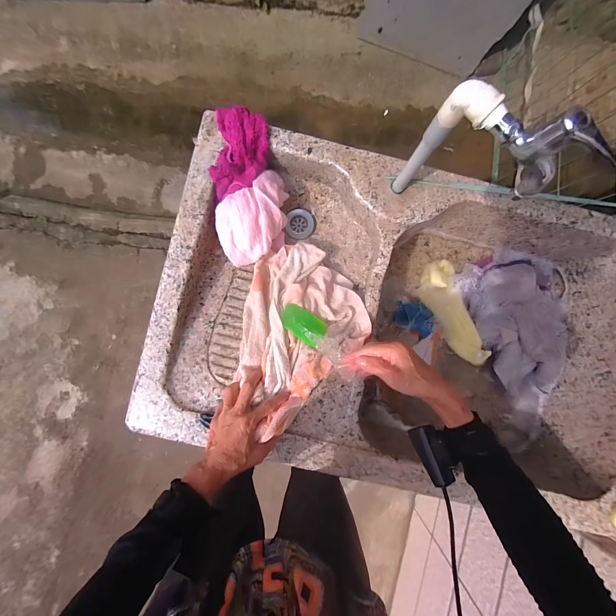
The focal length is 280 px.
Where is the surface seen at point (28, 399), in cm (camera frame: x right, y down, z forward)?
(-105.2, 34.4, 106.9)

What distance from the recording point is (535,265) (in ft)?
2.20

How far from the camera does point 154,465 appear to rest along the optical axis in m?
1.06

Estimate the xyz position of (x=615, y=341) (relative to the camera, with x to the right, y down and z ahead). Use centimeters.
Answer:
(59.3, 6.4, 54.7)

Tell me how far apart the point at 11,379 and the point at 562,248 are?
5.585ft

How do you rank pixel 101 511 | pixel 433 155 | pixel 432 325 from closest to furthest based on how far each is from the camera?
pixel 432 325 < pixel 101 511 < pixel 433 155

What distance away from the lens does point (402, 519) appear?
3.712 ft

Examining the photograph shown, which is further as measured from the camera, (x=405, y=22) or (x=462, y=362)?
(x=405, y=22)

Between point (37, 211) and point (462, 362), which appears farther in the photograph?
point (37, 211)

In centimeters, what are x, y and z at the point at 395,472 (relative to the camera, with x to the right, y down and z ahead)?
(14.4, 27.1, 46.7)

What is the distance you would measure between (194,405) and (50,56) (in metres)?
1.71

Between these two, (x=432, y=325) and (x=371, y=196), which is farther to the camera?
(x=432, y=325)

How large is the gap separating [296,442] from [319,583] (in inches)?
6.59

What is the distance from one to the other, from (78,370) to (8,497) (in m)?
0.52

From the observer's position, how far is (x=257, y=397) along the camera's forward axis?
430mm

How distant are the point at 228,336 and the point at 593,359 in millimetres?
725

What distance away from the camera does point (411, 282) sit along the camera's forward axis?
0.67 metres

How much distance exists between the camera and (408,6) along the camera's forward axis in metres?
1.12

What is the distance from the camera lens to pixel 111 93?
1222 mm

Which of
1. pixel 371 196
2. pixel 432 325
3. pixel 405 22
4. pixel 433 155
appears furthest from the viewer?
pixel 433 155

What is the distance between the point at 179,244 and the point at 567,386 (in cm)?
82.8

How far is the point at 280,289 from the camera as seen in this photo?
48.8 centimetres

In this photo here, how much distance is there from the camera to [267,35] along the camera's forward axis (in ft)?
4.04
